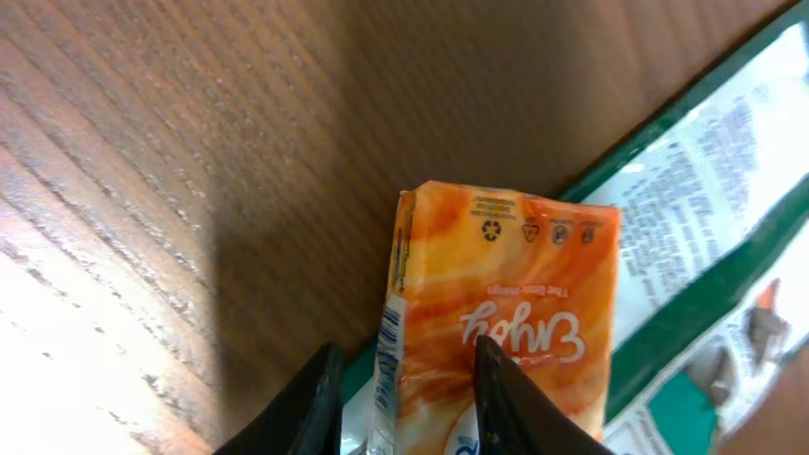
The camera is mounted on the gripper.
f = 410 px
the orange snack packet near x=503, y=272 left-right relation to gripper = right
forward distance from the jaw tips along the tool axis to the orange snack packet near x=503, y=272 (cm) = 0.5
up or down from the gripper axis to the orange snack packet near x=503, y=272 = up
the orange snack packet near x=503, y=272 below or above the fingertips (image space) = above
